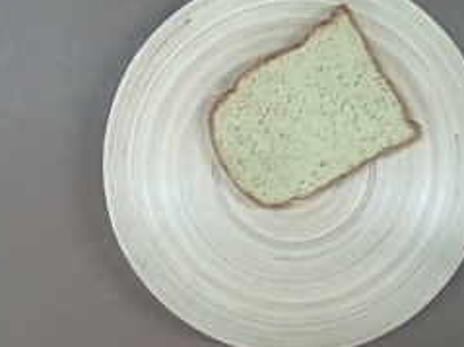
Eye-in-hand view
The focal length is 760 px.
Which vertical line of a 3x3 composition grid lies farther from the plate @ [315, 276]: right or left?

left

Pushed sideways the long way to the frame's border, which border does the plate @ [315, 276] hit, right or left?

left

